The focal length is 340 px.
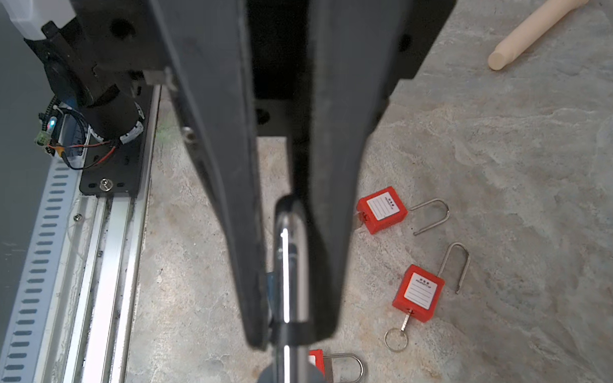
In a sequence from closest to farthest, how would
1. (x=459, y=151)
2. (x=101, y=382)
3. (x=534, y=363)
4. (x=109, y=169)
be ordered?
1. (x=101, y=382)
2. (x=534, y=363)
3. (x=109, y=169)
4. (x=459, y=151)

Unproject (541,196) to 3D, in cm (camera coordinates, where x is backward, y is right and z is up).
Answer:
(-45.7, 29.3, -1.0)

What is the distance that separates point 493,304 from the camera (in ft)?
1.24

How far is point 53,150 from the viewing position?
1.402ft

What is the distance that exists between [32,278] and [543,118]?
0.68 metres

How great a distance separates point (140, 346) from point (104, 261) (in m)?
0.11

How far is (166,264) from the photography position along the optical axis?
38.0cm

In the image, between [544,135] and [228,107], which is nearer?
[228,107]

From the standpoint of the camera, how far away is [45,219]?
39.5 centimetres

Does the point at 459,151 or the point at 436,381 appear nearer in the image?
the point at 436,381

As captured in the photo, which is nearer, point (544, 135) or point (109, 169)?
point (109, 169)

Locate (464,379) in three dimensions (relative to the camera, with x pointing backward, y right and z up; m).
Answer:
(-0.336, 0.161, -0.181)

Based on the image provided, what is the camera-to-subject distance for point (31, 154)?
442 millimetres

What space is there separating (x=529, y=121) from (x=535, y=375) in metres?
0.33

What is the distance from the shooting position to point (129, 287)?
0.36 metres

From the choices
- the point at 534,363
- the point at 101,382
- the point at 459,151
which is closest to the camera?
the point at 101,382

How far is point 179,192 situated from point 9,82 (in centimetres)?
31.7

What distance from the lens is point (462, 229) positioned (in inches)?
16.74

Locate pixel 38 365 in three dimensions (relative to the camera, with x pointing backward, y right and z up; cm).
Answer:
(-31.1, -27.9, -16.7)

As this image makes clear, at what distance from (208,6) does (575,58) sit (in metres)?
0.69

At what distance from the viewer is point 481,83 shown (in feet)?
1.81

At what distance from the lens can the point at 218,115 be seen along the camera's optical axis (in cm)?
6.6

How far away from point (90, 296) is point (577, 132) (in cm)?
65.6
